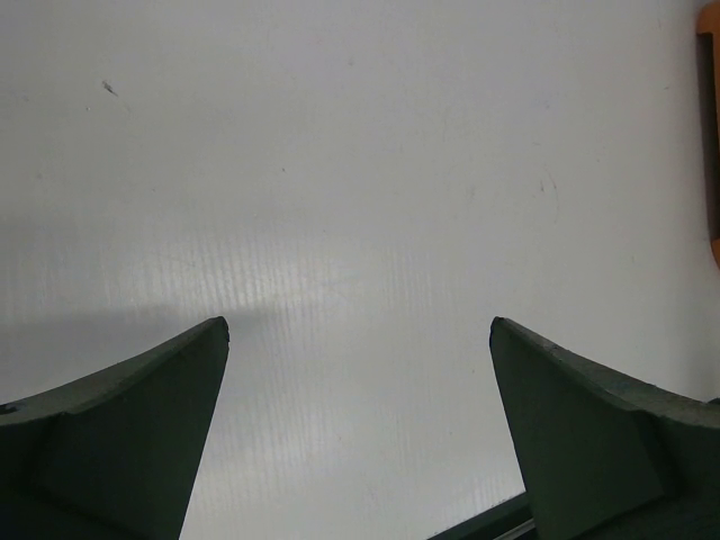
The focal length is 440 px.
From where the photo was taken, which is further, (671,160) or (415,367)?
(671,160)

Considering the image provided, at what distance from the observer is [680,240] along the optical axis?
463 millimetres

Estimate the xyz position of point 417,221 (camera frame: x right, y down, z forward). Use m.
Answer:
(0.035, -0.036, 0.285)

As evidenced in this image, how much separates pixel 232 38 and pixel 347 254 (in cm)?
12.9

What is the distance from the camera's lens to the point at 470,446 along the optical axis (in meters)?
0.303

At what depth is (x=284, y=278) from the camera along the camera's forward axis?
0.781 ft

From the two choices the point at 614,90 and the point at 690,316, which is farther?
the point at 690,316

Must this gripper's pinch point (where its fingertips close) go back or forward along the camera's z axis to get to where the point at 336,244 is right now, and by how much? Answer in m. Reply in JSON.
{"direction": "forward", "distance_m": 0.106}

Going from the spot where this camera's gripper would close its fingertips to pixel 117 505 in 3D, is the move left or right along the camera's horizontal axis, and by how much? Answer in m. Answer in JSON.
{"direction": "left", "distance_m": 0.045}

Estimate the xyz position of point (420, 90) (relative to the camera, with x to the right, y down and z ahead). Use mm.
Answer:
(38, -123, 290)

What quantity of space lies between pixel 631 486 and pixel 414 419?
0.706 feet

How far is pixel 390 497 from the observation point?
26.8 centimetres

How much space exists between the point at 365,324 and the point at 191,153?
0.433 feet

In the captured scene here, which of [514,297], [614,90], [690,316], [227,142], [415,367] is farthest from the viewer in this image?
[690,316]

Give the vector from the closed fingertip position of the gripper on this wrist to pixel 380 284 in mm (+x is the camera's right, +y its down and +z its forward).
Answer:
(13, -13, 120)

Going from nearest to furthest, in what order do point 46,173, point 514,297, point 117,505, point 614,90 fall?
1. point 117,505
2. point 46,173
3. point 514,297
4. point 614,90

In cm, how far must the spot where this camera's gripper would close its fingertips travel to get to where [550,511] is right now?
7.6

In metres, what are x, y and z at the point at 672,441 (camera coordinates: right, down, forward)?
(0.044, 0.023, 0.062)

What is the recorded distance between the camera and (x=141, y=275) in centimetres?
20.3

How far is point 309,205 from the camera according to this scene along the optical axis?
9.73 inches

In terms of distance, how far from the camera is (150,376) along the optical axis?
0.096 m

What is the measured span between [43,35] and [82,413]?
0.192 meters

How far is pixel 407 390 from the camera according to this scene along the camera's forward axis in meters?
0.277

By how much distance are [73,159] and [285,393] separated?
0.149m

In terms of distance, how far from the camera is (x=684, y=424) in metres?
0.061

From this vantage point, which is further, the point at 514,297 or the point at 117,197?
the point at 514,297
